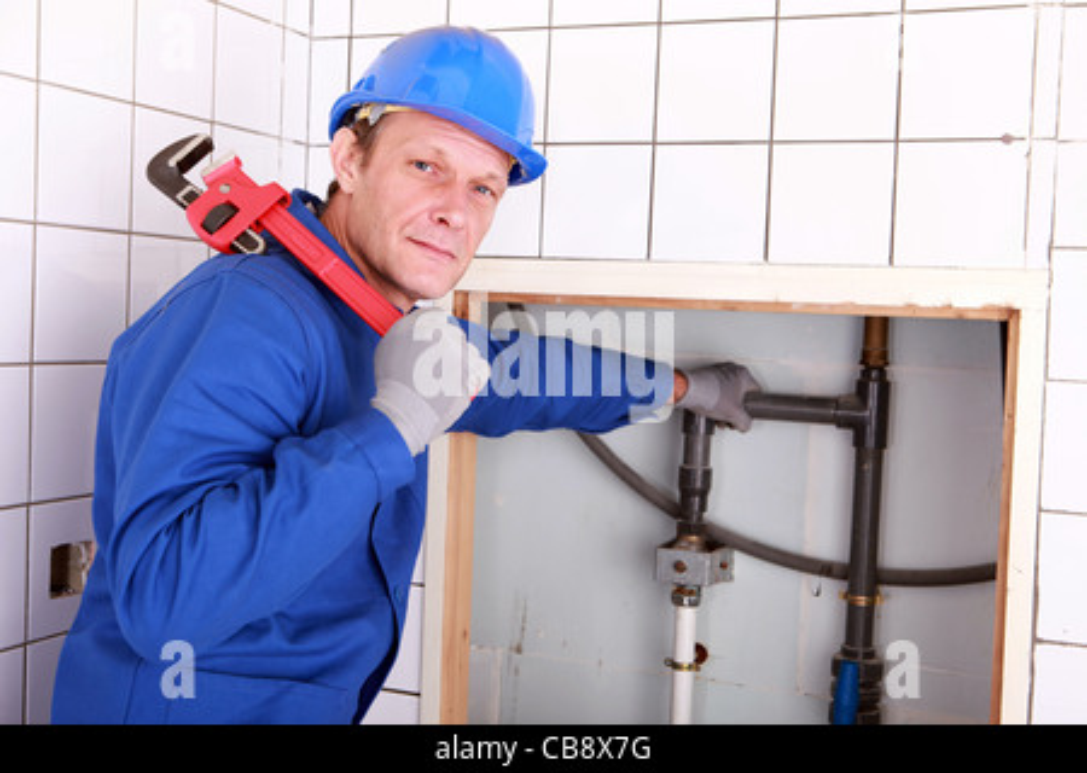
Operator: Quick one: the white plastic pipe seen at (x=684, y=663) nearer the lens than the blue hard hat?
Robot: Nope.
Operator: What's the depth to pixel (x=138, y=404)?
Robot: 176 cm.
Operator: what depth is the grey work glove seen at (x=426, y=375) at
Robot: 184 cm.
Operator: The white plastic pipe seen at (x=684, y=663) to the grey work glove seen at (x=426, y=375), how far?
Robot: 100 cm.
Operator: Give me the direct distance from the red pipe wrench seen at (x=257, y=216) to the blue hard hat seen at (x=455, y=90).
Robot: 27 cm.
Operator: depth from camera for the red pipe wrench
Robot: 197 cm.
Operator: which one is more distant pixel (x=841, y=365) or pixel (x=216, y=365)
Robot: Pixel (x=841, y=365).
